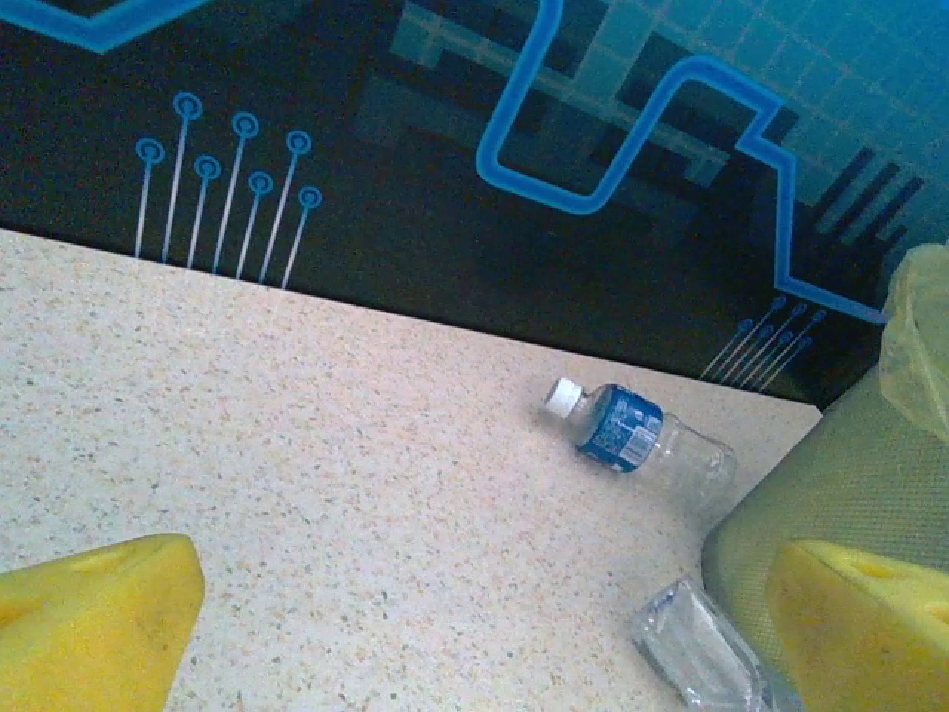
### Sideways move to line up with the blue-labelled bottle at (638, 438), please.
a. 0.123m right
b. 0.123m left
a.

### How far is it, along the gripper's heading, from the fingertips to the blue-labelled bottle at (638, 438)?
a. 0.467m
b. 0.313m
c. 0.210m
b.

### does the bin at (875, 476) fall within 0.75m of gripper tips
a. No
b. Yes
b.

